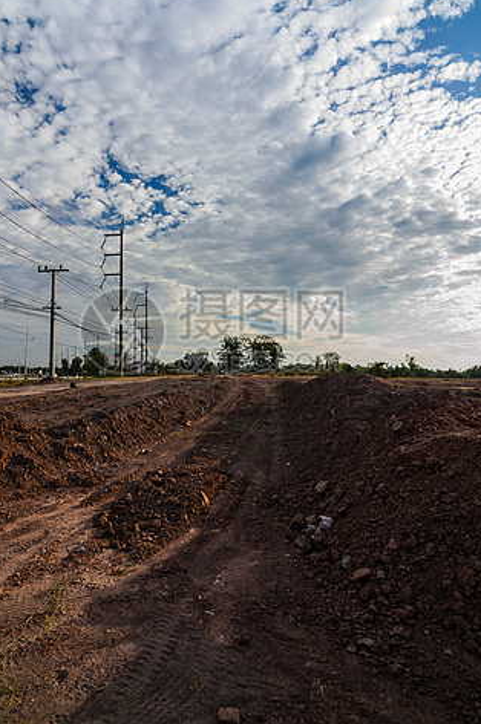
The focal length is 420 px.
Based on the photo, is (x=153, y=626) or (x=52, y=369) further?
(x=52, y=369)

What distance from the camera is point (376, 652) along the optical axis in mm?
3664

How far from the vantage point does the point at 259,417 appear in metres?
17.0

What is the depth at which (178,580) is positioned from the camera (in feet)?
15.6

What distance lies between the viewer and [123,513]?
6.45 meters

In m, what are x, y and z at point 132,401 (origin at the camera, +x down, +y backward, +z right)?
(1.49, -15.20, -3.93)

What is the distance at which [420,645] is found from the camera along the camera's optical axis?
367cm

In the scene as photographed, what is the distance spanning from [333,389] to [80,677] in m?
12.4

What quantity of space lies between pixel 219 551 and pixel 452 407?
192 inches

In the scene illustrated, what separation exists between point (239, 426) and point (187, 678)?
1158 cm

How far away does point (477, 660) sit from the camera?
3.47m

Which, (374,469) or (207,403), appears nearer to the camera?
(374,469)

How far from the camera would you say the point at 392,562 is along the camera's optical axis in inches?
178

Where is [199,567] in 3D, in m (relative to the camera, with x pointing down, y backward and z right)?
(2.41, -5.13, -0.49)

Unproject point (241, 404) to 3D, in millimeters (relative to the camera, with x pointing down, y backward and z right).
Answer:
(2150, -20940, -28)

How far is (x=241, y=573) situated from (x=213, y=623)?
3.40 feet

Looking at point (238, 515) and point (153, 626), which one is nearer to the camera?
point (153, 626)

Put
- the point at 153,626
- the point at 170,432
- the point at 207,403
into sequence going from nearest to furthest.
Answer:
1. the point at 153,626
2. the point at 170,432
3. the point at 207,403

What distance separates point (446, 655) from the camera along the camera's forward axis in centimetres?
355

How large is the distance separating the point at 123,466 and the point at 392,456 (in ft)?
18.9

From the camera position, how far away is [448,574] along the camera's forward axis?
161 inches

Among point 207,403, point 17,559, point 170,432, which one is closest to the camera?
point 17,559

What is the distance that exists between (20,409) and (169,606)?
1112cm
